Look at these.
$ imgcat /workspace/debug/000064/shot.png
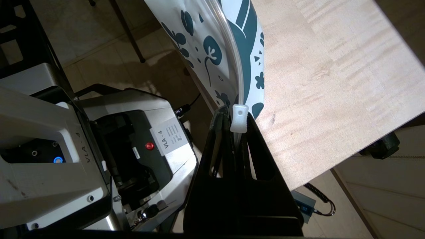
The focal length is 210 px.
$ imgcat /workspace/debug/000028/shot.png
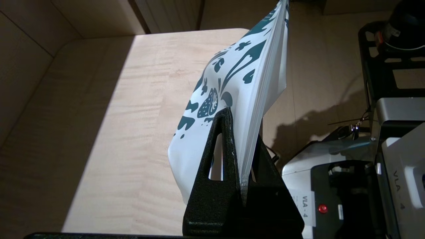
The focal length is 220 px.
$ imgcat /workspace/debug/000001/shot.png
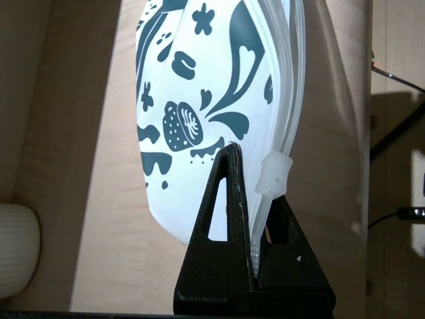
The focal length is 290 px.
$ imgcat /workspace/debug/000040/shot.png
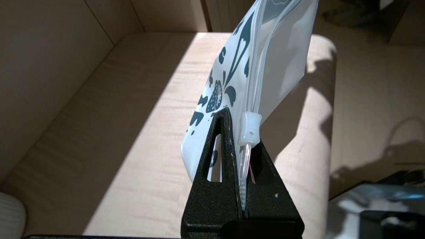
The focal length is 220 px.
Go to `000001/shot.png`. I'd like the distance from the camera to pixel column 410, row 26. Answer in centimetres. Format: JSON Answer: {"value_cm": 83.2}
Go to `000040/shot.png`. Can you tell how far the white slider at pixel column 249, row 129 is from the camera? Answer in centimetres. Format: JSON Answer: {"value_cm": 8.7}
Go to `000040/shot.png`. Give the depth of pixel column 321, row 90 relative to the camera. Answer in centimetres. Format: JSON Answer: {"value_cm": 25.4}
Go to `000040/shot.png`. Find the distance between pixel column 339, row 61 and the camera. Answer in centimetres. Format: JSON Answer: {"value_cm": 126.6}
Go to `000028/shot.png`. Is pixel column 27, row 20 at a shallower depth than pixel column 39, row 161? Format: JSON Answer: {"value": false}
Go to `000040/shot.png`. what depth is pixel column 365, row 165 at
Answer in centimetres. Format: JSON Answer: {"value_cm": 92.8}
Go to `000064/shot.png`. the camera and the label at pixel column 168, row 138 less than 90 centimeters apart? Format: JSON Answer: {"value": true}
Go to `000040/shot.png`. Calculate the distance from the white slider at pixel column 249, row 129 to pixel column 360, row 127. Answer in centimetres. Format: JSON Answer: {"value_cm": 115.8}
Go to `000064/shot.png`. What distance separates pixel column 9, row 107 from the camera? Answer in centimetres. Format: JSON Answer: {"value_cm": 25.4}
